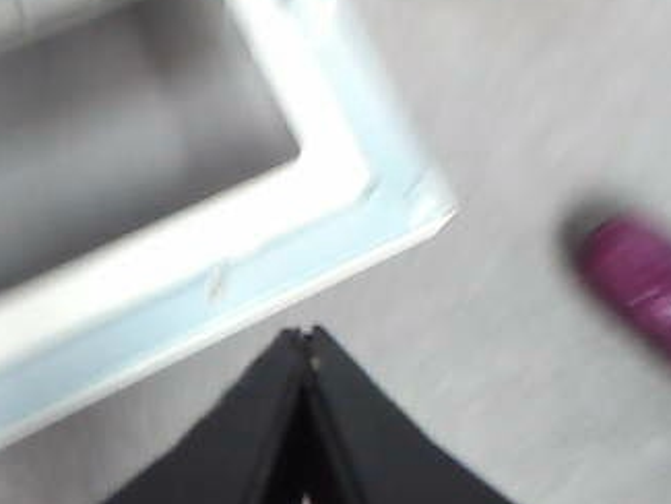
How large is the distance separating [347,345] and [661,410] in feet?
0.43

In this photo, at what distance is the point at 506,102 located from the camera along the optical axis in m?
0.42

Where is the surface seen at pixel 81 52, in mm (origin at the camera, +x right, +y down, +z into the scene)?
(-110, -86, 396)

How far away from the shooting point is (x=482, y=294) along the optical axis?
398mm

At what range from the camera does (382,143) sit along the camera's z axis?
368 mm

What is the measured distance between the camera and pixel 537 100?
1.376ft

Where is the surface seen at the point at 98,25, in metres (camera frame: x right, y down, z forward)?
(-0.104, -0.099, 0.399)

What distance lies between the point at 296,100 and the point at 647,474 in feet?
0.68

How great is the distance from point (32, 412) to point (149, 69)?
0.15 m

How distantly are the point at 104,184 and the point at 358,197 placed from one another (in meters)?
0.11

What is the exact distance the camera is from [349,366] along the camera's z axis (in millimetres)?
114

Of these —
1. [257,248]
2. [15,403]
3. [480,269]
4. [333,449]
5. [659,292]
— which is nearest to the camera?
[333,449]

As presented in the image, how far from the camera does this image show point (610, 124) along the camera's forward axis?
16.58 inches

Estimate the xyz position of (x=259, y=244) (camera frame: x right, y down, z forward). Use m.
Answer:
(-0.029, -0.003, 0.351)

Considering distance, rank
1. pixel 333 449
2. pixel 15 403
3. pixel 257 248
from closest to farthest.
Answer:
pixel 333 449, pixel 15 403, pixel 257 248

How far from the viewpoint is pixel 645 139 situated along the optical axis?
0.42 metres

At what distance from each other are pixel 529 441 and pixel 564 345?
0.04 metres

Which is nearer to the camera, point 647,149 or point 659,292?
point 659,292

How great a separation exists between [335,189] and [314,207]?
1.1 centimetres

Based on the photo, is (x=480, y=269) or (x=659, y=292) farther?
(x=480, y=269)

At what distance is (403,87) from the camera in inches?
16.26

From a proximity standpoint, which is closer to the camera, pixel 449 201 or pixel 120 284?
pixel 120 284

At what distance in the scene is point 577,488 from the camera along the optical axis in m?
0.39
